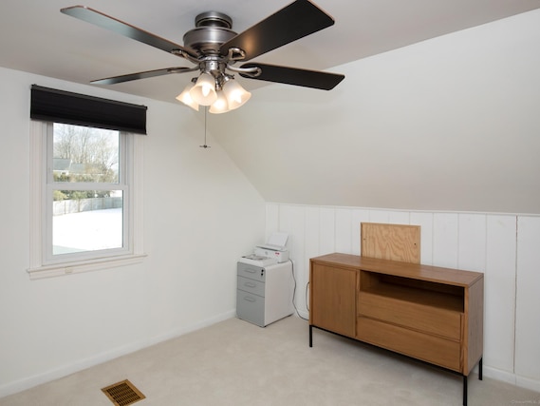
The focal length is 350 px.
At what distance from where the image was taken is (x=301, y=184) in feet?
12.1

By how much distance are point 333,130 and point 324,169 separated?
545 millimetres

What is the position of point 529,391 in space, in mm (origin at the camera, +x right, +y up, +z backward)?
(1872, -1360, -2594)

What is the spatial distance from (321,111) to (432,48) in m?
0.91

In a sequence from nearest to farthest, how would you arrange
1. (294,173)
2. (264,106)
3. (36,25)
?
(36,25), (264,106), (294,173)

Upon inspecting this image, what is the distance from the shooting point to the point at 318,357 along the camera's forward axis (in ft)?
9.96

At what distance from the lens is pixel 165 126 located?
3.25m

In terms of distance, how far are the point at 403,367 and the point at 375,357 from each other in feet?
0.79

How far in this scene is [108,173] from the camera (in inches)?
118

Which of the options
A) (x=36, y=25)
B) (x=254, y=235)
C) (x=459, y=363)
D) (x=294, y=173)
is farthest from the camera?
(x=254, y=235)

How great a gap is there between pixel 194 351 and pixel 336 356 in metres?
1.26

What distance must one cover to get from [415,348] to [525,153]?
1.54 m

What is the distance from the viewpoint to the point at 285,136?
3.15m

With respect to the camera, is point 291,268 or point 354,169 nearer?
point 354,169

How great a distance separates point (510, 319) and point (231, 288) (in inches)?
101

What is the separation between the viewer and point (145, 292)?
10.4ft

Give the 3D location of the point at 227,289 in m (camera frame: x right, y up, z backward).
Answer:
(-0.48, -0.97, -3.90)

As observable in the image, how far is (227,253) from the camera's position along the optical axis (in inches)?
154

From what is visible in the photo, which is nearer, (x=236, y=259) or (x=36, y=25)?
(x=36, y=25)

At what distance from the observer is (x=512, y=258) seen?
8.92 feet

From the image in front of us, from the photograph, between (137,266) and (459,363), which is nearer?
(459,363)

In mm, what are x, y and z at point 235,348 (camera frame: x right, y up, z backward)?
(-313, -1319, -3157)

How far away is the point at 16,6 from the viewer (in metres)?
1.56
